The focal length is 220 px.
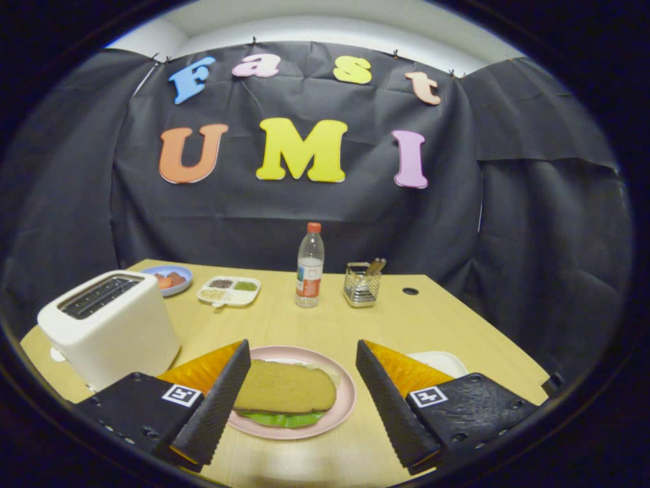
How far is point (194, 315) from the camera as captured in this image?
0.411 metres

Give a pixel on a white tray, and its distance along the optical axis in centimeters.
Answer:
[441, 362], 31.3 centimeters

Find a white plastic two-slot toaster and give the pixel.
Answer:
[109,327]

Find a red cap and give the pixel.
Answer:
(314,229)

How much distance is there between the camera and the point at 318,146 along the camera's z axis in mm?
814

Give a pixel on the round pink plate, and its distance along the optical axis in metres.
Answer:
(345, 400), 0.228 metres

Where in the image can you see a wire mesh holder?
[361,285]

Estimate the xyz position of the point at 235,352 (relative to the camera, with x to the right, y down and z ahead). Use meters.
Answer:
(-0.055, 0.078, 0.112)

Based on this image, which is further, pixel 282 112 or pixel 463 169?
pixel 463 169

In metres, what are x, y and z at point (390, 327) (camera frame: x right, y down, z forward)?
(0.156, 0.224, 0.463)

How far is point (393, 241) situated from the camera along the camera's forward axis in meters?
0.958

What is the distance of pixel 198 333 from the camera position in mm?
353

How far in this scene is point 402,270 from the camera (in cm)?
100.0

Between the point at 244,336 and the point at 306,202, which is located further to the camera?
the point at 306,202

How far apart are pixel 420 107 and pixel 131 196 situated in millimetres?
1448

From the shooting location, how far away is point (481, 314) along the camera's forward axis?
823mm

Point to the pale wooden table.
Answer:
[469, 325]

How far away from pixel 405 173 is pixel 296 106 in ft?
1.919

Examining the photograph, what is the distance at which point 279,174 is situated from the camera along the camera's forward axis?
0.823 m

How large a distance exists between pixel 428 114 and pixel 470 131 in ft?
0.845

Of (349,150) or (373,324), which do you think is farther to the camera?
(349,150)

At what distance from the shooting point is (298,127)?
0.780 m

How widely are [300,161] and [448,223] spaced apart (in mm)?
754
